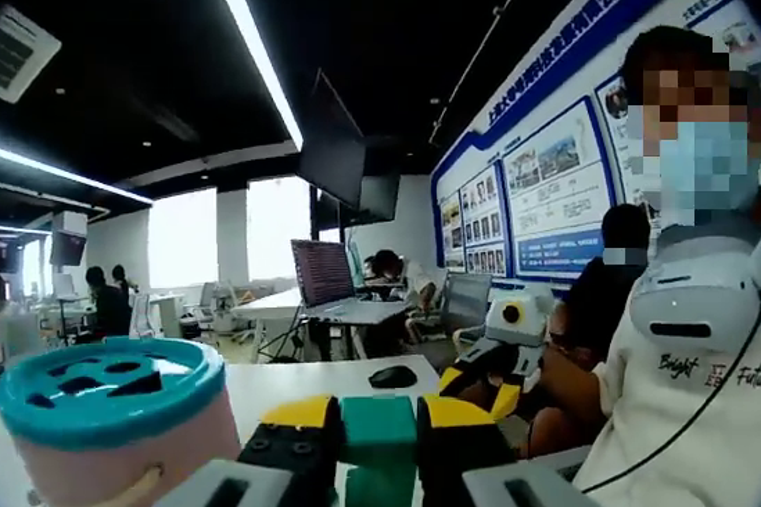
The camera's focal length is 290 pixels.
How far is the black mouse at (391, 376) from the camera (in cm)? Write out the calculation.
Physical size ≈ 9.6 cm
Edges: (370, 376), (416, 376)
Apparent size = 416 − 370 = 46 px
Distance = focal length × physical size ÷ apparent size = 290 × 9.6 ÷ 46 = 60.5 cm
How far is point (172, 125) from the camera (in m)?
2.568
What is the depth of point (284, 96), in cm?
217.9
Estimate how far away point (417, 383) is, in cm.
58.0
